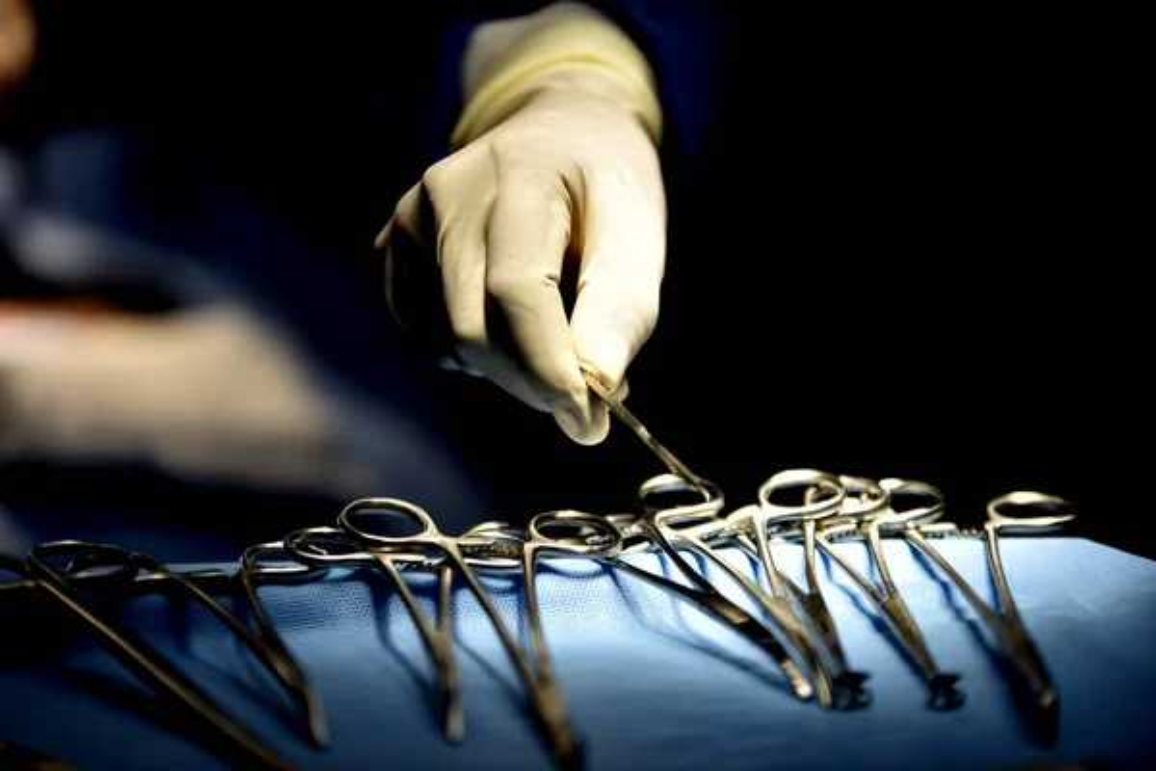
estimated depth of the metal forceps at x=1008, y=610 (cm): 51.6
